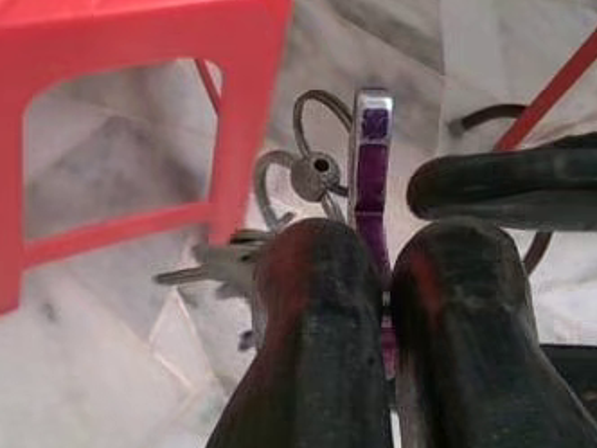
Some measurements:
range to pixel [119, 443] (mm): 799
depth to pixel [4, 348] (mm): 811
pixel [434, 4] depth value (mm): 1196
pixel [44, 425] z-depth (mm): 787
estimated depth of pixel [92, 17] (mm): 488
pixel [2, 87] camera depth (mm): 510
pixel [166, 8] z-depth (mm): 508
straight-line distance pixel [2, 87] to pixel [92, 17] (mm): 83
